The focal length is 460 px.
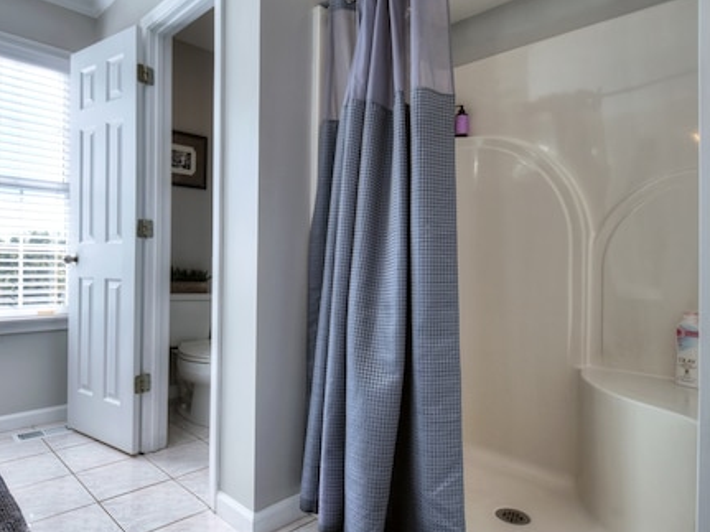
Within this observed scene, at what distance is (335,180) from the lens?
1.57m

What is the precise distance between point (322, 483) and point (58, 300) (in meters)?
1.94

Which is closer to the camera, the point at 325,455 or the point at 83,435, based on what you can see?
the point at 325,455

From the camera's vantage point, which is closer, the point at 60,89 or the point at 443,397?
the point at 443,397

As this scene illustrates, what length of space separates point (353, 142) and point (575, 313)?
1136mm

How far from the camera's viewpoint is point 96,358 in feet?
7.37

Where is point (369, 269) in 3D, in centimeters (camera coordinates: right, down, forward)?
(4, 1, 145)

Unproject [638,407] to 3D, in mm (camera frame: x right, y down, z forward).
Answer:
(850, 426, 1545)

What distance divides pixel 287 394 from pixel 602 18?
188 centimetres

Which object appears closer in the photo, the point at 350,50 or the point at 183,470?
the point at 350,50

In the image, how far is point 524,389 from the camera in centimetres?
205

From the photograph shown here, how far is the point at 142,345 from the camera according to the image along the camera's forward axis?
84.3 inches

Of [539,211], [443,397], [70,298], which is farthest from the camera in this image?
[70,298]

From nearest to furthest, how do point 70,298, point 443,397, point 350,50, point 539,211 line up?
point 443,397, point 350,50, point 539,211, point 70,298

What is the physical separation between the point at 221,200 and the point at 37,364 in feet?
5.45

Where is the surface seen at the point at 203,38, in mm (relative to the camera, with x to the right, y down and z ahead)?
(-1043, -1557, 2943)

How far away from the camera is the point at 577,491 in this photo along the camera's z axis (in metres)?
1.86

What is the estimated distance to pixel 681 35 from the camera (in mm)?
1681

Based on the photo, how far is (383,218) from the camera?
1.47m

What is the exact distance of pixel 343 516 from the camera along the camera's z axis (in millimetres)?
1490

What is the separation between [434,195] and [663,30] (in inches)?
43.7

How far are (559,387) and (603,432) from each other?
308 mm

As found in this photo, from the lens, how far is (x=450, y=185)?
140cm
